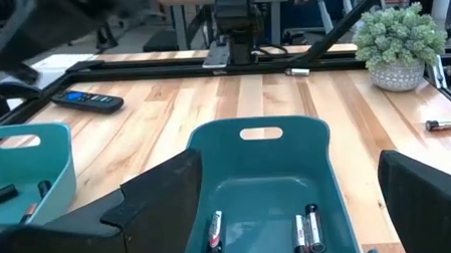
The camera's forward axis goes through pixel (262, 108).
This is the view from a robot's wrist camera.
Prompt: Locate the small cylinder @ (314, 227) relative to the gripper fingertips. Express the answer as x, y, z in inches on the camera axes x right, y down, z forward.
Response: (1.5, 3.6, 7.7)

